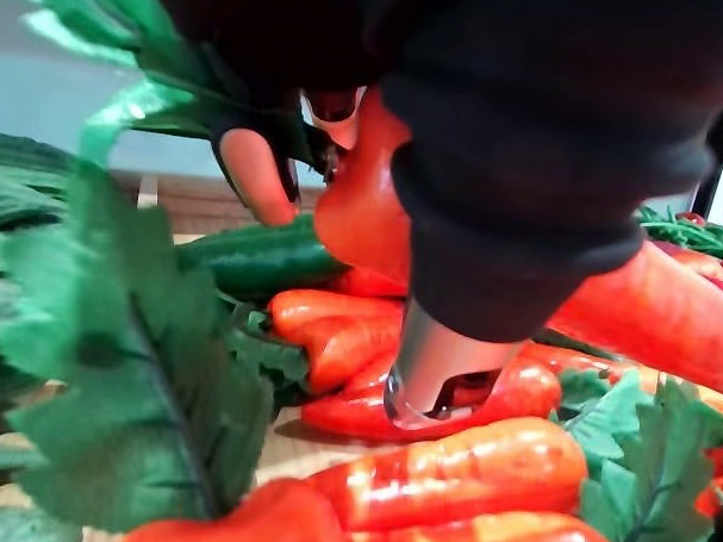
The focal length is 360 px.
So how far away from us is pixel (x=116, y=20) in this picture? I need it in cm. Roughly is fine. About 9cm from the camera.
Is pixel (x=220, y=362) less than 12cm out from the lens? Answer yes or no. yes
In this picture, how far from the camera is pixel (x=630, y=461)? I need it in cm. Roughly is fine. Approximately 13cm.
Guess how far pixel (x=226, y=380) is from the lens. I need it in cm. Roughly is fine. It's about 10cm away.
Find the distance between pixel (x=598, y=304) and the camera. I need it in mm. Maybe 94mm.
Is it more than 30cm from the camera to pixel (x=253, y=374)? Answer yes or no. no
